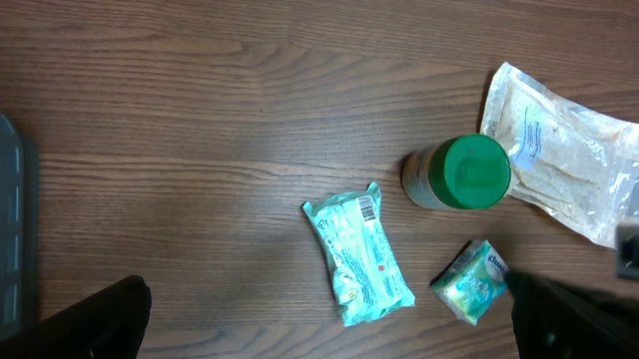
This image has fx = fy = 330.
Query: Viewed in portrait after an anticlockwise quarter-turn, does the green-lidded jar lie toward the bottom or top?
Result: Top
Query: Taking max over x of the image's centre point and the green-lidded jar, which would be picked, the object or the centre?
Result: The object
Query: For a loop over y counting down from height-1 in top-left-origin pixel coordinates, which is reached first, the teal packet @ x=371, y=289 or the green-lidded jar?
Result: The teal packet
